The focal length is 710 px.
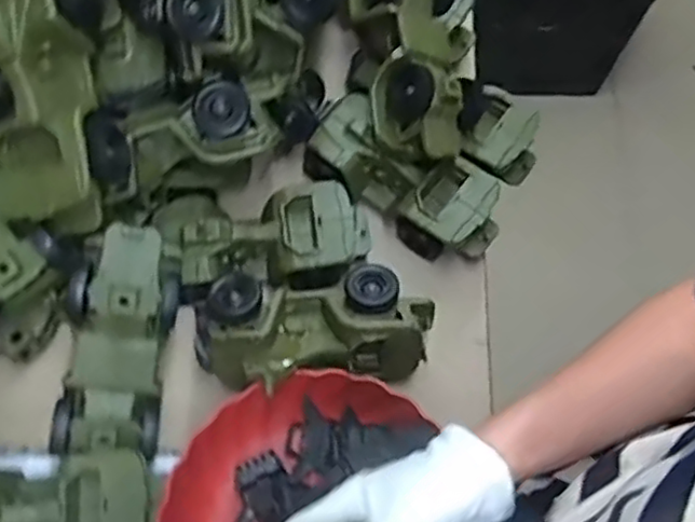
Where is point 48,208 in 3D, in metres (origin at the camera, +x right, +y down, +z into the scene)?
(-0.203, -0.036, 0.482)

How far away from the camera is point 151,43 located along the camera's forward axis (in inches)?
23.55

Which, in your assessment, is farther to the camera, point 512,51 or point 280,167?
point 512,51

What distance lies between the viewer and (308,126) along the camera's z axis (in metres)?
0.640

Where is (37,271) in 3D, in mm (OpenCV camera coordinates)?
(-223, 7, 510)

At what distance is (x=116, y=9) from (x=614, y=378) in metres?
0.463

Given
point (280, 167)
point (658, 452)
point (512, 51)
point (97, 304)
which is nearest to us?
point (658, 452)

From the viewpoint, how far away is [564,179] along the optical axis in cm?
163.3

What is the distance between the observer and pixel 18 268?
1.649ft

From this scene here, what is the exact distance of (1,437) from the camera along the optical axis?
61.1 cm

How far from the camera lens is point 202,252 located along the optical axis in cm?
60.7

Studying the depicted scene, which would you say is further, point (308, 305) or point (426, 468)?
point (308, 305)

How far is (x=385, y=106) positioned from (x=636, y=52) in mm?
1070

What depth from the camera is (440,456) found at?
1.316 feet

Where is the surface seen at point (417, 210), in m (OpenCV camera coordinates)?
(0.060, -0.043, 0.615)

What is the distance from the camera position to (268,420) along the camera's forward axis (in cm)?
60.3

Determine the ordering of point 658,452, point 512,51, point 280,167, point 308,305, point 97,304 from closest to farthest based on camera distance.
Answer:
point 658,452 < point 97,304 < point 308,305 < point 280,167 < point 512,51

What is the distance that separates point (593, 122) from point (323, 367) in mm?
1176

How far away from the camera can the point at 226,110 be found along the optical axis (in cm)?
55.6

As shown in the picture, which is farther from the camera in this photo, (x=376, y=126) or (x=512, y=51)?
(x=512, y=51)

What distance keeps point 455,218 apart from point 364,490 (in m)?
0.276

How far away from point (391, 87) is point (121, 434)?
0.355 metres

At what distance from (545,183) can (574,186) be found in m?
0.066
